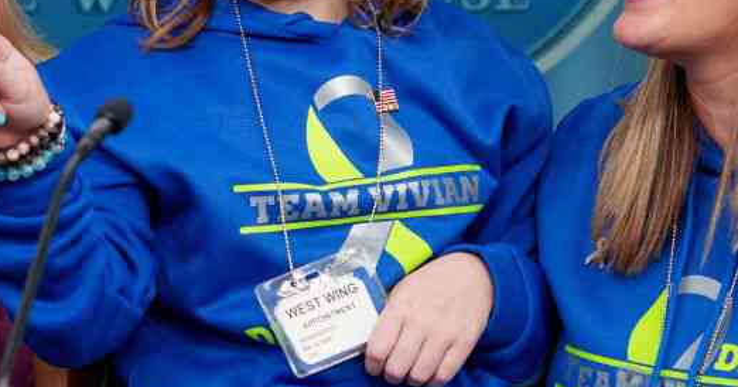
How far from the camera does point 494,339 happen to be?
2.89 m

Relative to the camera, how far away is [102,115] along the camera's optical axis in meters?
2.06

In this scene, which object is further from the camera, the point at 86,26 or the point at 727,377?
the point at 86,26

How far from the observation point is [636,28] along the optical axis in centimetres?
283

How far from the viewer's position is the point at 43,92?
2317mm

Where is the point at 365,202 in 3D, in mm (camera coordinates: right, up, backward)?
(-5, -12, -2879)

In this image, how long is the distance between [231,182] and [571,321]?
0.49 m

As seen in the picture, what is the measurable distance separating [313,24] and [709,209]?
0.59 meters

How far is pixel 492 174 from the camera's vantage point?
3018 mm

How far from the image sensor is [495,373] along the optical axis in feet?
9.65

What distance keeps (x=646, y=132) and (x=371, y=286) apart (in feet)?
1.45

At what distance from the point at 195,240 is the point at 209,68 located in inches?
10.5

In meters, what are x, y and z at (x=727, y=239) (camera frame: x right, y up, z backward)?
(0.47, -0.06, -2.84)

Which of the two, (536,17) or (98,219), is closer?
(98,219)

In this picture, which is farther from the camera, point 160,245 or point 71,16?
point 71,16

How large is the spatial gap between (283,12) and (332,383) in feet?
1.80

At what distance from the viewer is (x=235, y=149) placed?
286 cm

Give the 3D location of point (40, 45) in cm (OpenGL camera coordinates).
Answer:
(-50, 22, -325)

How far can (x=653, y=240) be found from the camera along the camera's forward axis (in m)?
2.86

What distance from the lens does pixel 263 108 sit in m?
2.91

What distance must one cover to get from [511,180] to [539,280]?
169mm
